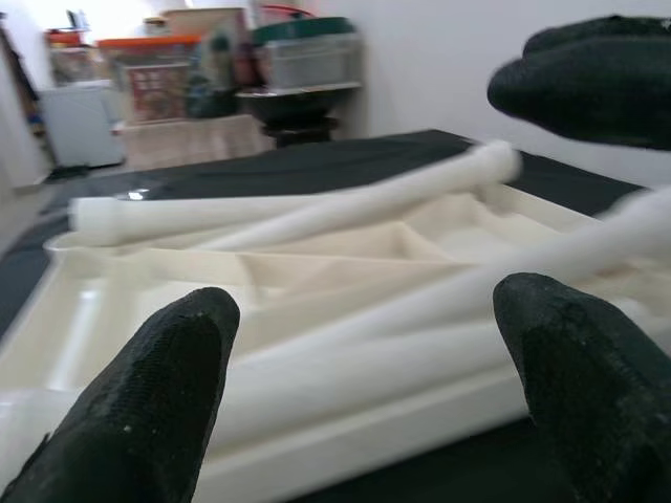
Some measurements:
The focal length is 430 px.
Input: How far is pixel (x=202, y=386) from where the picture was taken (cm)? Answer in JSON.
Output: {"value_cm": 7.7}
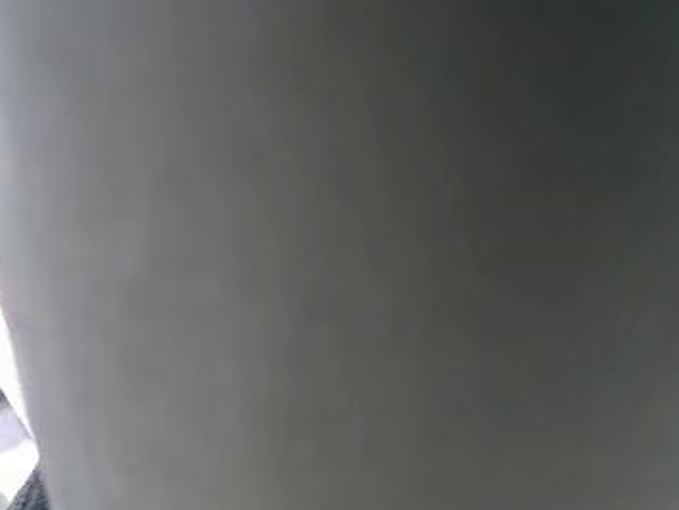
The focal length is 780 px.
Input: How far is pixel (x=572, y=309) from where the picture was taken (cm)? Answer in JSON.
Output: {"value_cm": 4.2}
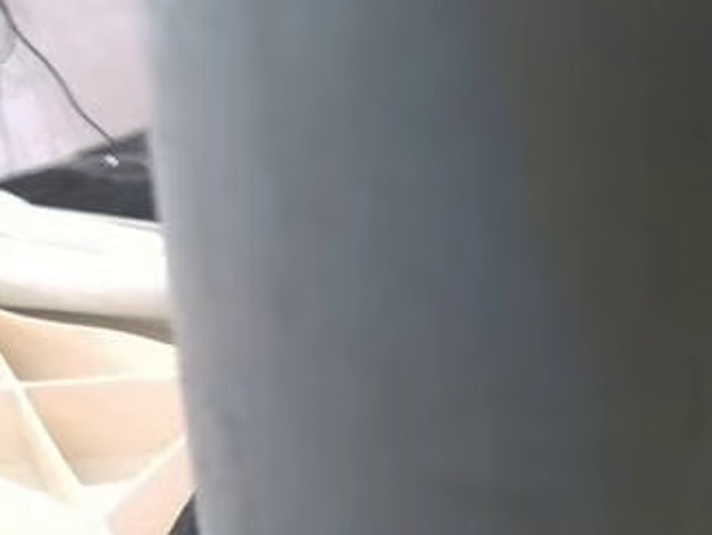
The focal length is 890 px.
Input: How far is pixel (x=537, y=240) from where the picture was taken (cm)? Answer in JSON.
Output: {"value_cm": 4.2}
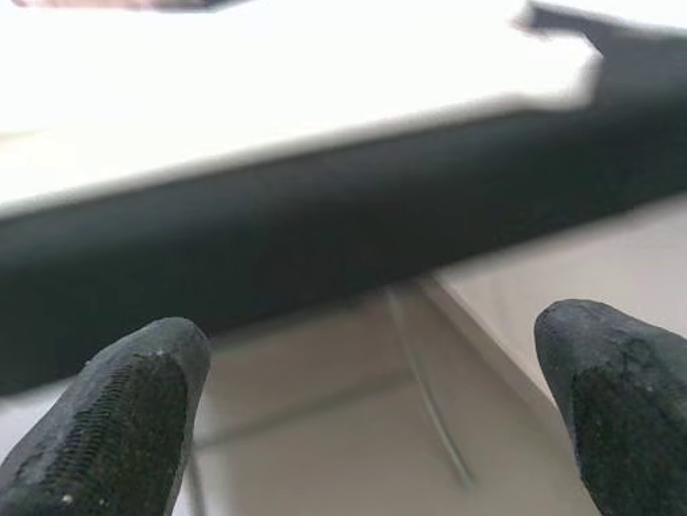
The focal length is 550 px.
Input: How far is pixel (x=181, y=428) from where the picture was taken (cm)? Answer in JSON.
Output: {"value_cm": 8.4}
